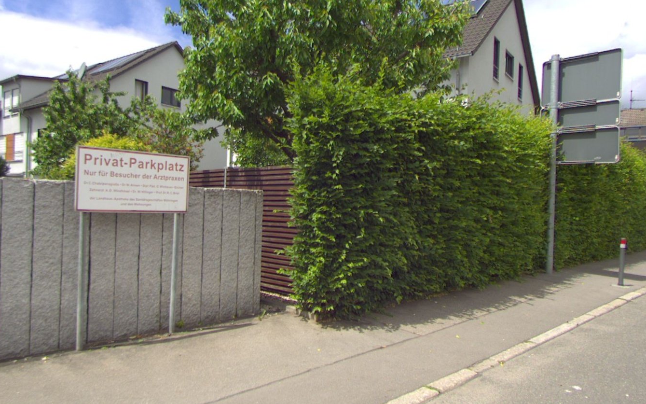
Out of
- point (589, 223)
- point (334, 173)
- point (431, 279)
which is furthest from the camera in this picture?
point (589, 223)

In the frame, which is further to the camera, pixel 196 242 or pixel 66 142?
pixel 66 142

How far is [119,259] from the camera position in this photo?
476cm

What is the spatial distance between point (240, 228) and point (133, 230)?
4.51ft

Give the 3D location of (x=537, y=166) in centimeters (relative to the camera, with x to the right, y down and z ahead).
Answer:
(413, -66, 984)

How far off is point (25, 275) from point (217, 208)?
2.18 meters

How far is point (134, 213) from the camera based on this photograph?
487 cm

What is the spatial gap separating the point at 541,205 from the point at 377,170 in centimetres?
587

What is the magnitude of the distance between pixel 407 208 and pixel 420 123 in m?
1.19

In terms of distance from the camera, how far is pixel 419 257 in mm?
7135

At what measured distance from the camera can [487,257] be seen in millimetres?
8637

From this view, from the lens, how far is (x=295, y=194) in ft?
20.1

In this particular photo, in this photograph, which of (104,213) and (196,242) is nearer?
(104,213)

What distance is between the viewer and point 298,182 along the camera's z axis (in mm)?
6133

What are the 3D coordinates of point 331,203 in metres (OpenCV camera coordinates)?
(0.10, 0.02, 5.84)

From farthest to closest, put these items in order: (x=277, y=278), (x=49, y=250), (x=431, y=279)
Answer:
1. (x=431, y=279)
2. (x=277, y=278)
3. (x=49, y=250)

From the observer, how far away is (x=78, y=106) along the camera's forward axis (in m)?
20.5

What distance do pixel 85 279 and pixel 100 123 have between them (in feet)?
54.6

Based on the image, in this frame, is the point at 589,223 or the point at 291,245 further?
the point at 589,223

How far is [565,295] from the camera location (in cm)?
852

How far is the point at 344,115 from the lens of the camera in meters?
5.80

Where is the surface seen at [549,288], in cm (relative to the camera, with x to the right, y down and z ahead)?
(404, 150, 912)

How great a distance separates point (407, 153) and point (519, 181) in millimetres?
3704
